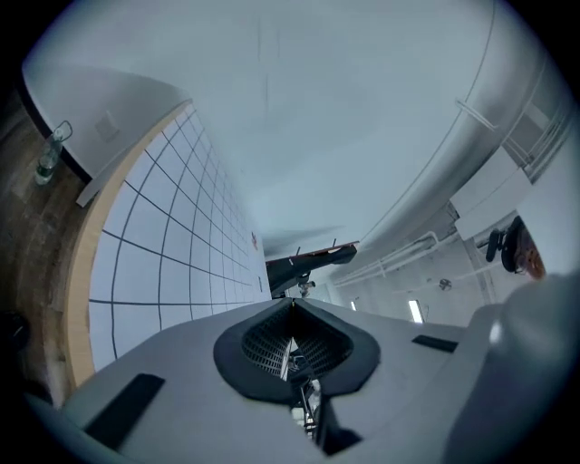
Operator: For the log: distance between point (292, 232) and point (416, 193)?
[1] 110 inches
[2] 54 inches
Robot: 2
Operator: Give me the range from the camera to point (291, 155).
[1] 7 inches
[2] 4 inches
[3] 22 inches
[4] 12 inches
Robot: 3
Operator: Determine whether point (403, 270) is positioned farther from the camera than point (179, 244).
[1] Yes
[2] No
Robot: 1
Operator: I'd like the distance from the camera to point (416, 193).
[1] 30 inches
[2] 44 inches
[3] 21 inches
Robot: 2
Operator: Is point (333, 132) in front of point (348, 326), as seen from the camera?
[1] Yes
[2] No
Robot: 2
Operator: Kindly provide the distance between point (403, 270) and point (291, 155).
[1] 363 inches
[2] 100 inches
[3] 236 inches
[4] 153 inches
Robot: 4
